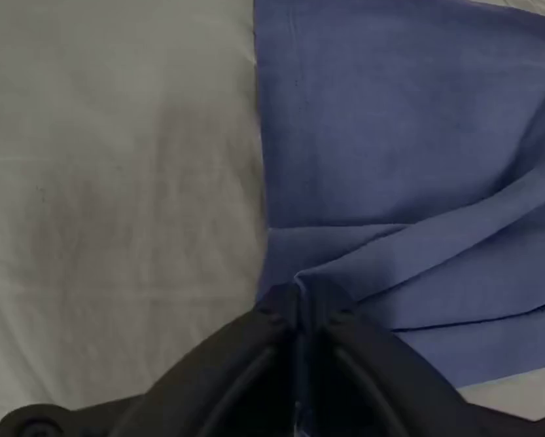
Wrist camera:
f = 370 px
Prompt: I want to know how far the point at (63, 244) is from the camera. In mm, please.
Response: It's roughly 123 mm from the lens.

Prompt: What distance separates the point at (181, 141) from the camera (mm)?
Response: 137 mm or so.

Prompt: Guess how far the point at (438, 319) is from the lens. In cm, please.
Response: The depth is 13.1 cm.

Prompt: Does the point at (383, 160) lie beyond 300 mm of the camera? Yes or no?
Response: no

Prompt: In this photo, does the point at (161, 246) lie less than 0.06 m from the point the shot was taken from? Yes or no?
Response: no

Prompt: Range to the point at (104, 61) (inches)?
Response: Approximately 5.6 in.

